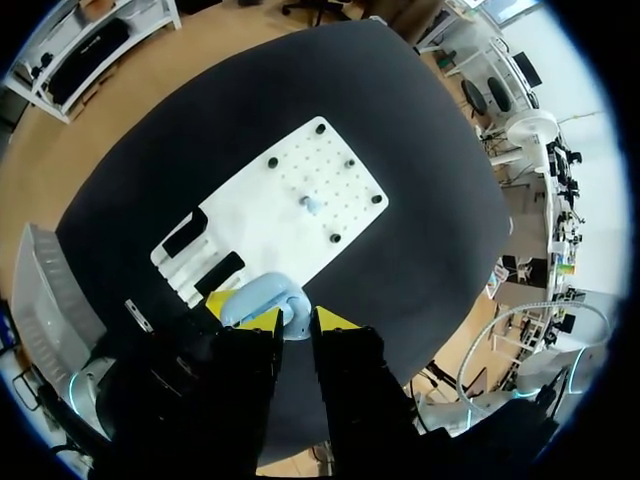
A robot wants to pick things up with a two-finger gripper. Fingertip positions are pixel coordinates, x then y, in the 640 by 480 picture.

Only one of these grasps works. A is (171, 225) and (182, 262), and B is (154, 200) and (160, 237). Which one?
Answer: A

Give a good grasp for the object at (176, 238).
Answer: [[178, 219], [201, 247]]

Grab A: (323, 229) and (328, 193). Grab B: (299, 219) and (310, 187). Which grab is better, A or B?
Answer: B

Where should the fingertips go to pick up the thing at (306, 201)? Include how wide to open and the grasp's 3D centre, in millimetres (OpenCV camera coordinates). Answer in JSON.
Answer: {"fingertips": [[307, 219], [312, 190]], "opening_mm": 37, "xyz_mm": [4, -35, 257]}

